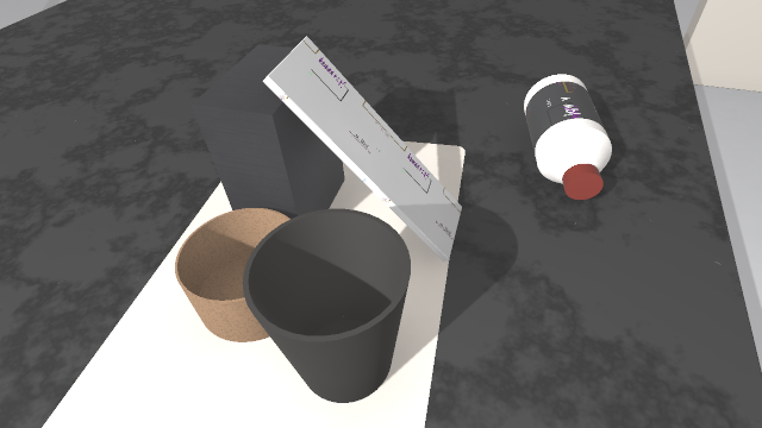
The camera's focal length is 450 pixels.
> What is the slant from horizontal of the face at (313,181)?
90 deg
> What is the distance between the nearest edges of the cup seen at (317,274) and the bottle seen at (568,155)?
19 cm
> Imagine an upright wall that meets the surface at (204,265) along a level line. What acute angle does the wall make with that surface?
0 deg
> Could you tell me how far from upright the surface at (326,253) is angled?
8 deg
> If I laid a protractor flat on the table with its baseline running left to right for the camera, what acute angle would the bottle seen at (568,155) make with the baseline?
84 deg
